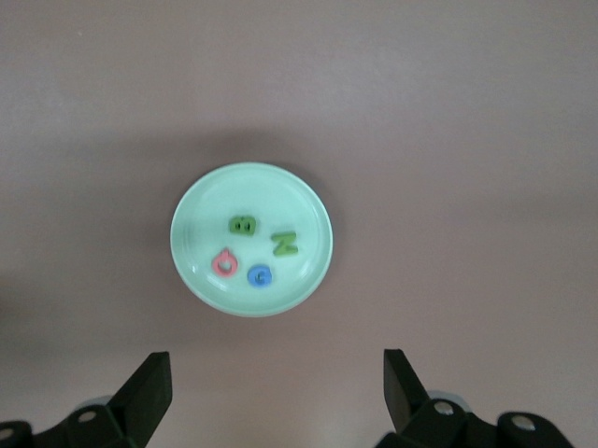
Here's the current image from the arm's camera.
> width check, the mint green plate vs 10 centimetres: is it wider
Yes.
